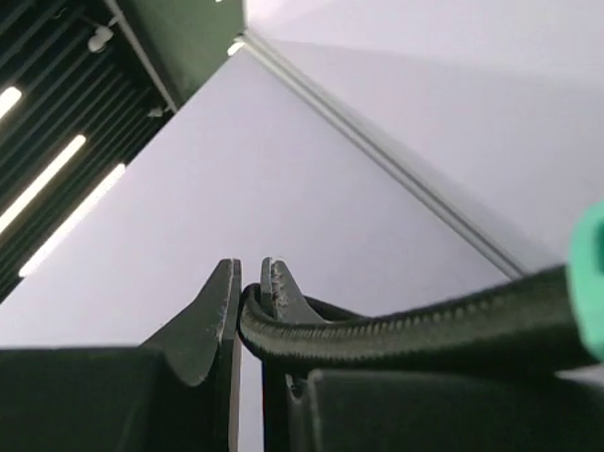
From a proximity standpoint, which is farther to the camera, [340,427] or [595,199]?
[595,199]

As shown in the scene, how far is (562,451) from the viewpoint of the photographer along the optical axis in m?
0.033

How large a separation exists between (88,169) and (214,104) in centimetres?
222.4

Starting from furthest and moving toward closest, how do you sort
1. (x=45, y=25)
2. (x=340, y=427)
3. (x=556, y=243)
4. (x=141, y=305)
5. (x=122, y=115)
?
(x=122, y=115) → (x=45, y=25) → (x=141, y=305) → (x=556, y=243) → (x=340, y=427)

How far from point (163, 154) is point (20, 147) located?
180.8 centimetres

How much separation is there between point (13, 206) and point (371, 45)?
2.352 m

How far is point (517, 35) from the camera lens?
51.8 centimetres

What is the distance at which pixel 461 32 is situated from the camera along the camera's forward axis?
0.570m

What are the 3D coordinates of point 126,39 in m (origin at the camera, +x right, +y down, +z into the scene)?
(-0.865, -0.924, 2.464)

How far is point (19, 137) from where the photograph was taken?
2.294 metres

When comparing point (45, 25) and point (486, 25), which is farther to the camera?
point (45, 25)

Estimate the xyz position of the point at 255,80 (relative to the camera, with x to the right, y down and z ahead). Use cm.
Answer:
(-9.0, -28.2, 98.9)

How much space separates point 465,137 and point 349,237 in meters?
0.312

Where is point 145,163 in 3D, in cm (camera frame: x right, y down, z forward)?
(-30.0, -11.9, 97.1)

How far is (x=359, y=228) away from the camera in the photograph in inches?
38.74

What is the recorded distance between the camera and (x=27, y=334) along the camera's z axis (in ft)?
3.078

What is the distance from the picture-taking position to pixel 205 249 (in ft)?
3.158

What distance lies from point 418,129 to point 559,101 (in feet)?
0.955

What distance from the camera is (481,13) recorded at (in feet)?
1.733

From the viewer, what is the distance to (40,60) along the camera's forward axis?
7.081 ft

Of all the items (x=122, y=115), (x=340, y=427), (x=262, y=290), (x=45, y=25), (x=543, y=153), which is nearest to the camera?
(x=340, y=427)

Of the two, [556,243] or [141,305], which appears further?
[141,305]

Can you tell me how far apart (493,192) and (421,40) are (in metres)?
0.300
